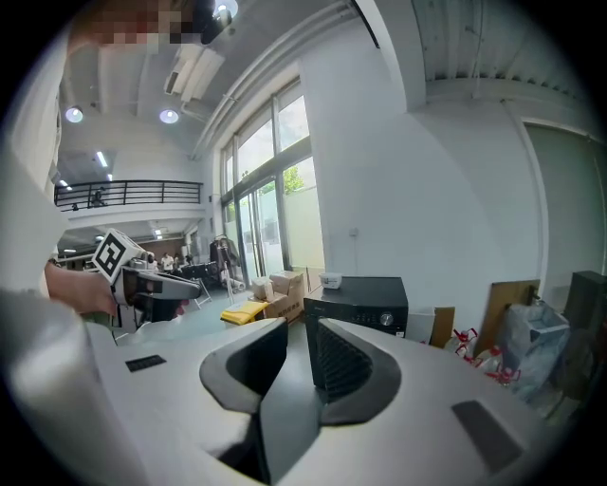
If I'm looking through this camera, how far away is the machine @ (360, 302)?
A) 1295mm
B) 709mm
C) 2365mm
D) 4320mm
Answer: B) 709mm
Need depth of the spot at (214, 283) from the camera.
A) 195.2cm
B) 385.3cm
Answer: B) 385.3cm
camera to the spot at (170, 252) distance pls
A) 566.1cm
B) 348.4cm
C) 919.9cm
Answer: A) 566.1cm
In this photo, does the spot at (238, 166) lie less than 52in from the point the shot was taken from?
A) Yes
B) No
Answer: B) No
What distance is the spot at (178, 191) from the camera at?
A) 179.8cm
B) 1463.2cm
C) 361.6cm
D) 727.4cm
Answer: C) 361.6cm
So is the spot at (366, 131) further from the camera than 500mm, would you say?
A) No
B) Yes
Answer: B) Yes
